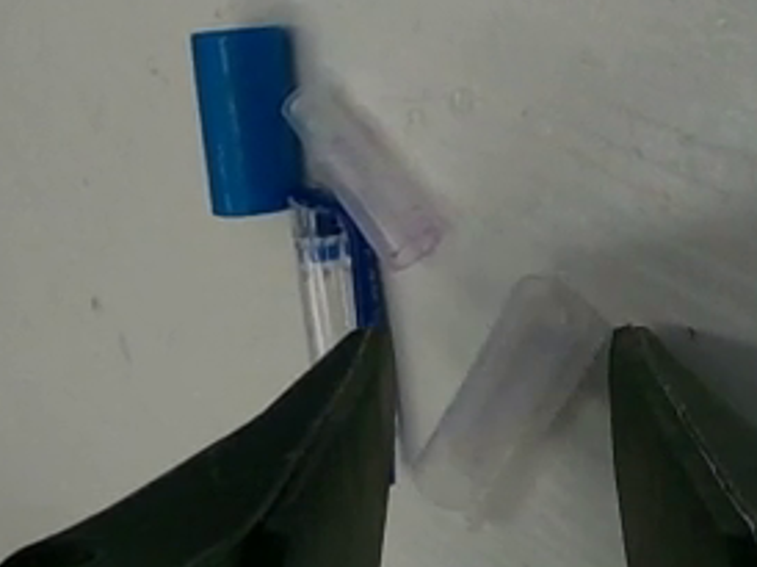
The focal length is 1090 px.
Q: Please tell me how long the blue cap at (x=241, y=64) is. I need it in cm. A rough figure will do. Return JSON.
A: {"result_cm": 3}
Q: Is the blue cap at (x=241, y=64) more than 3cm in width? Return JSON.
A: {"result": false}
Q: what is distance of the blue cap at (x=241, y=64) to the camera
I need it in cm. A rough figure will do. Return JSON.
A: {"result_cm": 17}
